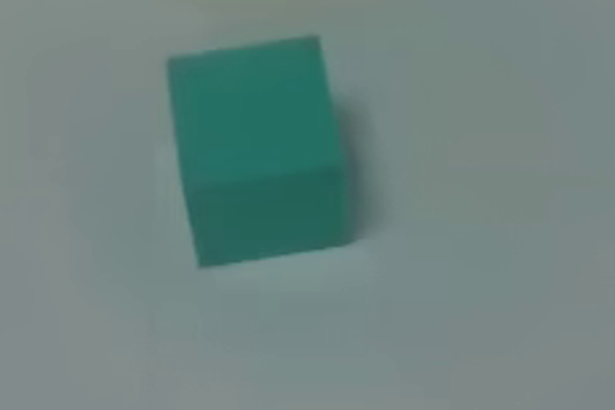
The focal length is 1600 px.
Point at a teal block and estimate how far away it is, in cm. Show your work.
Pixel: (261, 151)
Edge pixels: (244, 48), (278, 253)
Size in the image = sqrt((278 - 244)^2 + (253 - 48)^2) = 208 px
Actual size ≈ 5.2 cm
Depth = focal length * actual size / size in the image = 1600 * 5.2 / 208 = 40.0 cm
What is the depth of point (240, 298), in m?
0.401
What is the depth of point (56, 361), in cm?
39.2
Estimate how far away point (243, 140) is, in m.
0.385
